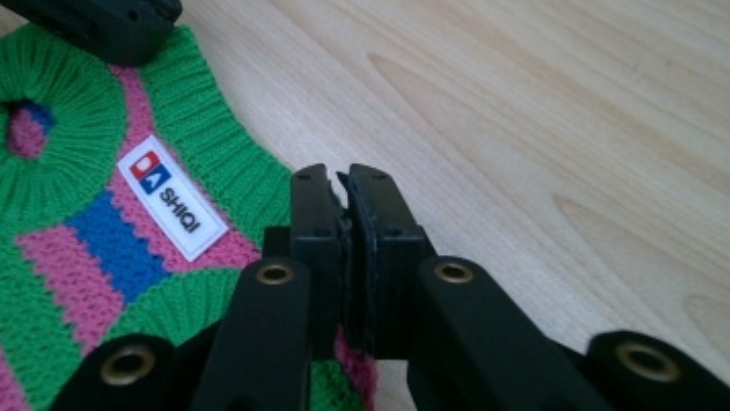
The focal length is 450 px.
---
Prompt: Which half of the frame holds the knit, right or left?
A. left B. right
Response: A

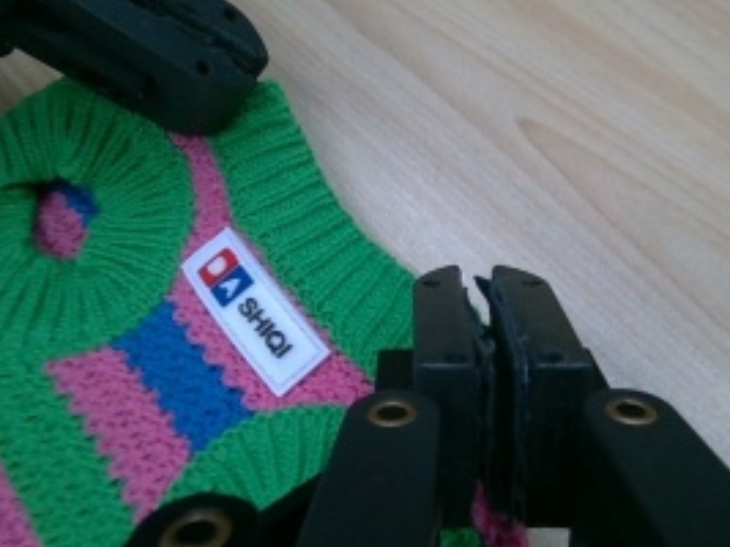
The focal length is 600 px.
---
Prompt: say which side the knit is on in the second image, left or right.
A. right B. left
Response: B

